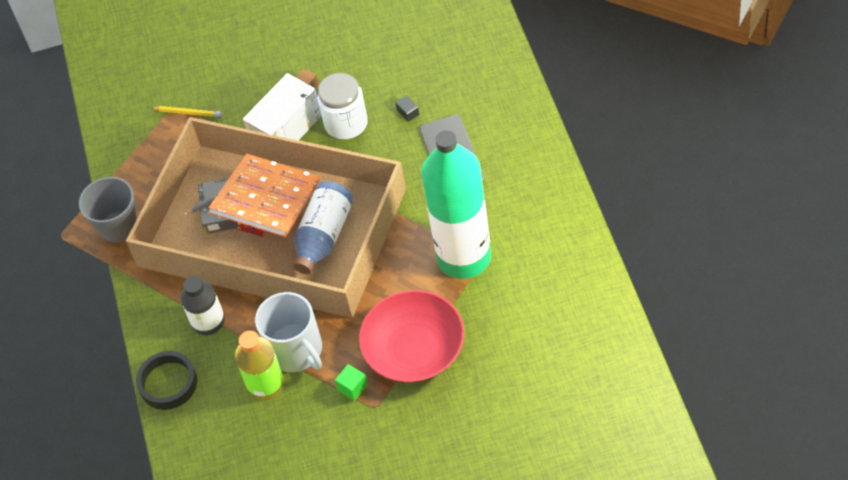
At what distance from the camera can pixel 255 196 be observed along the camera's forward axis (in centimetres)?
262.5

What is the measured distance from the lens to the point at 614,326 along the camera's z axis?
8.385 ft

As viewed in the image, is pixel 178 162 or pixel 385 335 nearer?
pixel 385 335

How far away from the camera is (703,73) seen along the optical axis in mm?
3923

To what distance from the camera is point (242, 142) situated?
2780 millimetres

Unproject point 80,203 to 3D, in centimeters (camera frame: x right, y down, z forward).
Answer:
(-56.1, -6.0, 269.6)

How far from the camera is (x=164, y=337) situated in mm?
2631

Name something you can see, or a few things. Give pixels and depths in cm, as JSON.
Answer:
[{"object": "bottle", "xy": [321, 224], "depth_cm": 264.0}, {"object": "bowl", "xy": [411, 336], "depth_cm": 257.7}]

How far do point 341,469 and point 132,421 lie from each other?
3.935ft

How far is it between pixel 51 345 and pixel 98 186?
1054 mm

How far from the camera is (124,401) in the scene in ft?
11.759

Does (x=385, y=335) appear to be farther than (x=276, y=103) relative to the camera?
No

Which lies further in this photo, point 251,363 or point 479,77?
point 479,77

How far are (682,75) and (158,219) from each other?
5.346 feet

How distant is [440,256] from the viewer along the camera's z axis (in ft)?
8.548

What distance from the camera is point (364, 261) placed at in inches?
102.66

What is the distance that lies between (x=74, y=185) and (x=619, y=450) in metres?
1.920

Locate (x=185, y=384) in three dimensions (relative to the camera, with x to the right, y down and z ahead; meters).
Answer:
(-0.373, 0.226, 2.578)
